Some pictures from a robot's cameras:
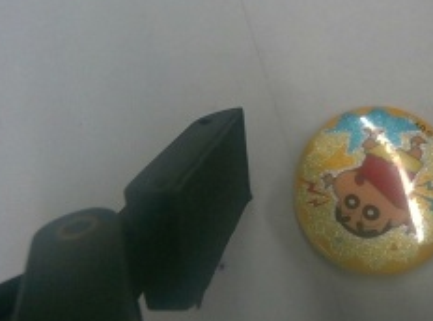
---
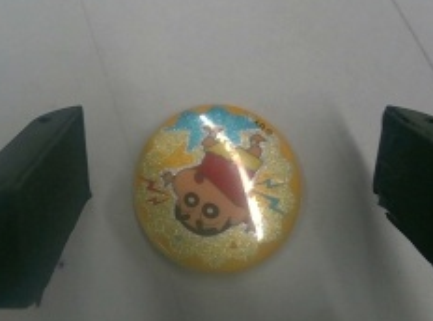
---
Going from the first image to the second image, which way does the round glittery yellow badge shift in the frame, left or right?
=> Left
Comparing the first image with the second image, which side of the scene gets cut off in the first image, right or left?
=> Right
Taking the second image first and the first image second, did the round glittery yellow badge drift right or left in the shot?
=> Right
